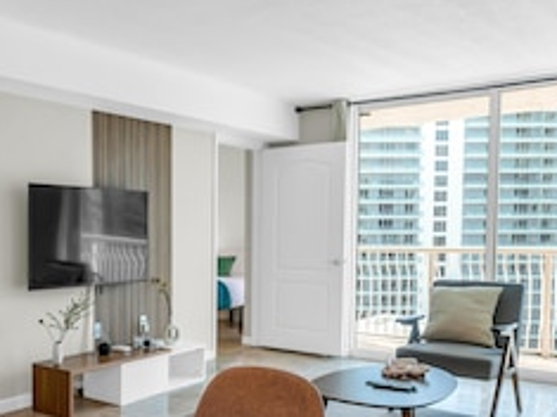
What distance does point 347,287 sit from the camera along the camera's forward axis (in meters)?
6.45

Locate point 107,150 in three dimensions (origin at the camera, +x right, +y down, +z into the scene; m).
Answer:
(-1.34, -0.45, 4.90)

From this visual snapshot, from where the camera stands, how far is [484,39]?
4731mm

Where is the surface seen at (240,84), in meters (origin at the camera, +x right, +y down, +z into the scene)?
(-0.38, -1.07, 5.74)

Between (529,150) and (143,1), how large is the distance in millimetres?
3939

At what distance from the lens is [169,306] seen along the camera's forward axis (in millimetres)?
5586

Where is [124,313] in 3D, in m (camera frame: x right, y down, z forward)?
(-1.25, 0.85, 5.09)

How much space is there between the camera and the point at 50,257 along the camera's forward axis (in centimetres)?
424

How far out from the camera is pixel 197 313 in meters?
5.99

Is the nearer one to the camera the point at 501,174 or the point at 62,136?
the point at 62,136

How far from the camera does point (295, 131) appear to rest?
6.82 metres

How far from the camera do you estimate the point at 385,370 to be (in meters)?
3.79

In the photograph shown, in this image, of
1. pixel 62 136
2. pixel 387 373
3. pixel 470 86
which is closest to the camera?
pixel 387 373

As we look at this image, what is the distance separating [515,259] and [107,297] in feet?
11.7

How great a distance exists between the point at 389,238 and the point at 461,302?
6.31 ft

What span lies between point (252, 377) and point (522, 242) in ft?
15.6

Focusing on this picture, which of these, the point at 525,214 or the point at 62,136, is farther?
the point at 525,214

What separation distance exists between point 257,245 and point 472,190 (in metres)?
1.98

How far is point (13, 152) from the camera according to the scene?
4.08 metres

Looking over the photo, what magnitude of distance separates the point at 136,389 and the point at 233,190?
4496 mm

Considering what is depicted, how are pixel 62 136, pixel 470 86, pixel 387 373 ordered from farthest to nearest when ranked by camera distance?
pixel 470 86 → pixel 62 136 → pixel 387 373

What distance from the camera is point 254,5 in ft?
12.2
